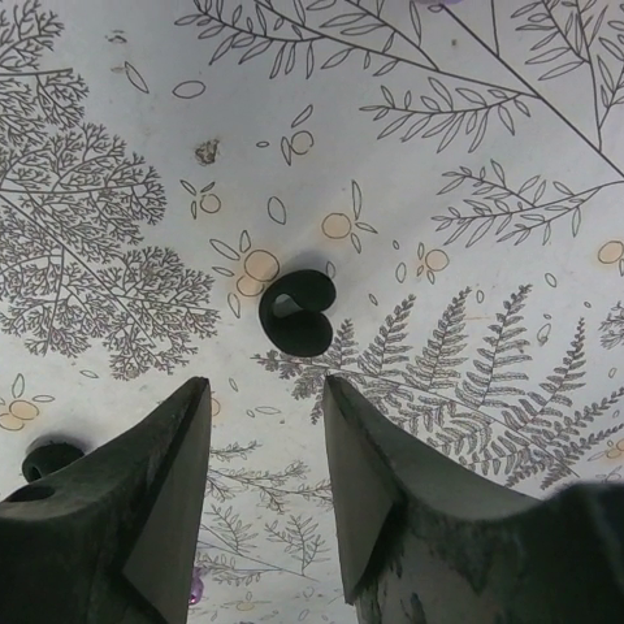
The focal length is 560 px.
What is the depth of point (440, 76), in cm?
13.5
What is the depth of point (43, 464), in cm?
19.6
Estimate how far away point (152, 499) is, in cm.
7.8
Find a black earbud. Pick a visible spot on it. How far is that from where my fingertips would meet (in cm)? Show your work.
Where the fingertips would meet: pixel (266, 387), depth ≈ 14.9 cm
Black earbud: pixel (299, 295), depth ≈ 16.6 cm
Forward = object depth - fingertip depth = 16.6 - 14.9 = 1.7 cm
Right of the fingertips ≈ 1.0 cm
Down from the fingertips ≈ -2.5 cm
Distance = √(forward² + right² + down²) = √(1.7² + 1.0² + (-2.5)²) = 3.2 cm
